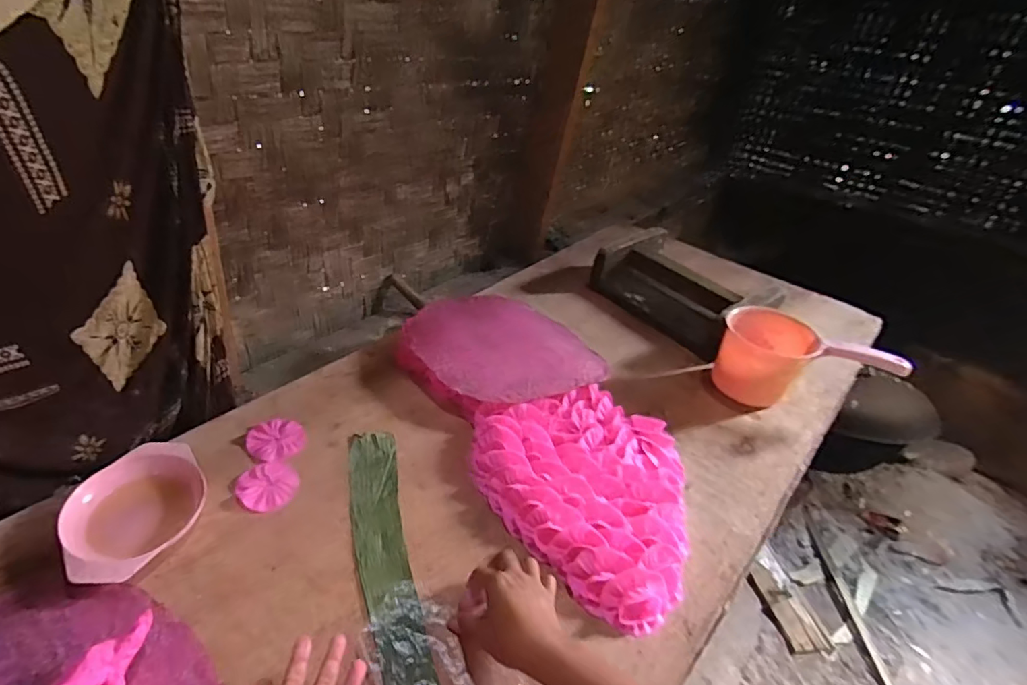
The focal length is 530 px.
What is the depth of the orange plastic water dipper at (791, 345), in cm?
86.9
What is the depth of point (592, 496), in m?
0.70
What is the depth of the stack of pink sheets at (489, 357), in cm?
91.8
